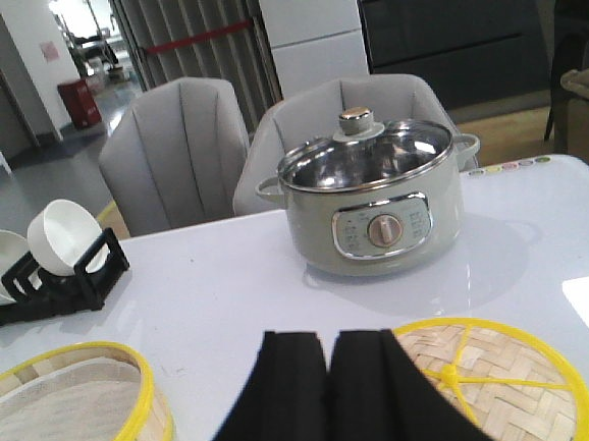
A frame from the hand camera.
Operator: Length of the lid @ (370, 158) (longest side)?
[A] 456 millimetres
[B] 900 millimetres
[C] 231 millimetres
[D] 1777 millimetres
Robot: C
